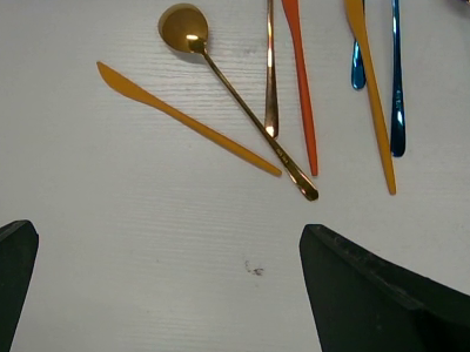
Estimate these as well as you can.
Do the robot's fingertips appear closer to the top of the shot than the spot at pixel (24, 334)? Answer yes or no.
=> Yes.
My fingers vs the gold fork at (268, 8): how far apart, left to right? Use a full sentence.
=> The TCP must translate sideways to align with the gold fork at (268, 8), by 7.5 centimetres right.
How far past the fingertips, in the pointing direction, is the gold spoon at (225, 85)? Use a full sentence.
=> Along the gripper's pointing direction, the gold spoon at (225, 85) lies ahead of the fingertips by 22.8 centimetres.
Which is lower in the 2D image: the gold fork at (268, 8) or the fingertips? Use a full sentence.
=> In the 2D image, the fingertips appear lower than the gold fork at (268, 8).
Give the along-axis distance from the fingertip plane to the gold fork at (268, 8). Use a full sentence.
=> Along where the gripper points, the separation between its tips and the gold fork at (268, 8) is 27.6 centimetres.
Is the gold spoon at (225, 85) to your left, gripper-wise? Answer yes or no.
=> no
